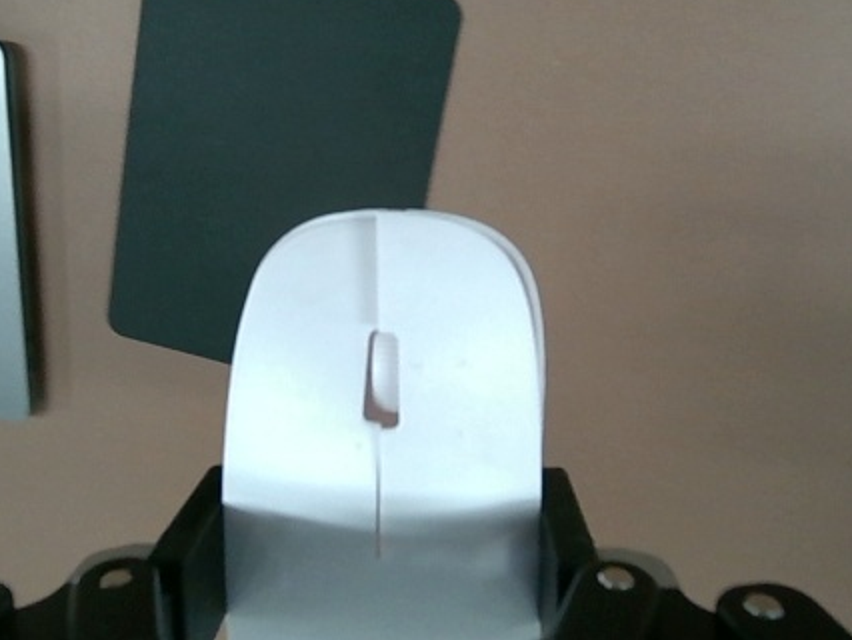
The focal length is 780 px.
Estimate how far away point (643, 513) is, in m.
0.394
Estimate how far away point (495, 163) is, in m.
0.376
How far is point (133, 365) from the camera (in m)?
0.429
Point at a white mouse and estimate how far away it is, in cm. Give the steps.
Pixel: (385, 433)
Endpoints: (225, 459), (541, 459)
Size in the image = 541 − 225 = 316 px
True size ≈ 5.7 cm
Distance from the camera = focal length × true size ÷ size in the image = 780 × 5.7 ÷ 316 = 14.1 cm
